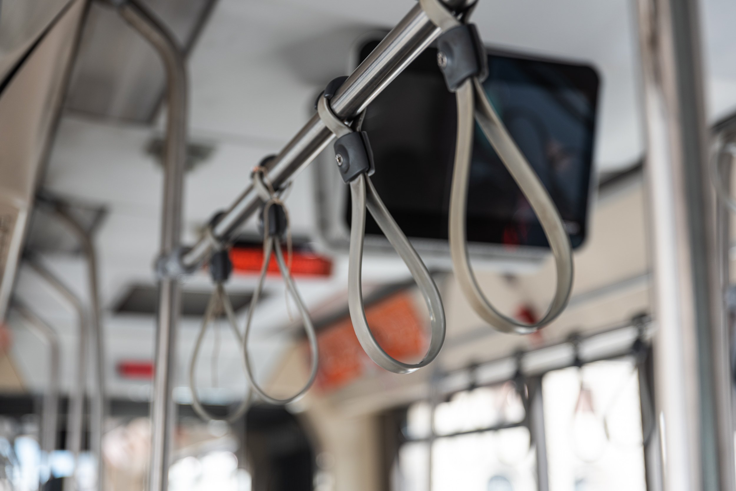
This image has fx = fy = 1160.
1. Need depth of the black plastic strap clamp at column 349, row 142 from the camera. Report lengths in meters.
Its depth is about 1.13 m.
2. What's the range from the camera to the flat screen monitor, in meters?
Close to 1.92 m.
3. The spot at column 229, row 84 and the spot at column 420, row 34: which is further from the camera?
It would be the spot at column 229, row 84.
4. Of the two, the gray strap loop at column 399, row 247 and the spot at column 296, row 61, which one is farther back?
My answer is the spot at column 296, row 61.
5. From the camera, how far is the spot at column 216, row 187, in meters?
About 2.51 m from the camera.
